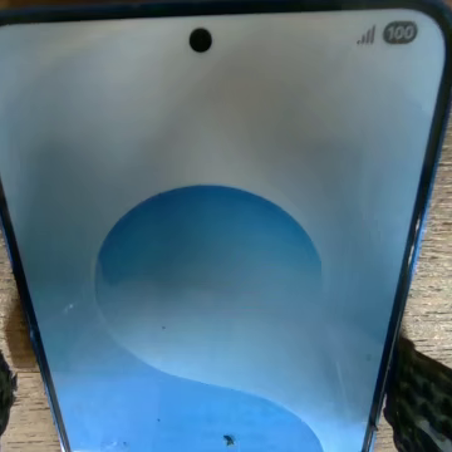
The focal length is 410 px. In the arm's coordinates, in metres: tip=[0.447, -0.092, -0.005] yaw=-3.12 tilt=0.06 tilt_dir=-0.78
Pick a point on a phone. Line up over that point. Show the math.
Phone: pixel (210, 132)
Spot straight below the gripper: (197, 370)
Offset right in the image ≈ 0.002 m
Offset up in the image ≈ 0.055 m
Image right, in the arm's axes = (cos(yaw), sin(yaw)) = (cos(-3.12), sin(-3.12)) = (-1.000, -0.022)
Image up, in the arm's axes = (-sin(yaw), cos(yaw)) = (0.022, -1.000)
Move = offset right * image right + offset up * image up = 0.002 * (-1.000, -0.022) + 0.055 * (0.022, -1.000) = (-0.001, -0.055) m
New position = tip + move = (0.447, -0.092) + (-0.001, -0.055) = (0.446, -0.147) m
Length of the move = sqrt((-0.001)^2 + (-0.055)^2) = 0.055 m
Already lined up (within 0.02 m)? 0.055 >= 0.02, so no
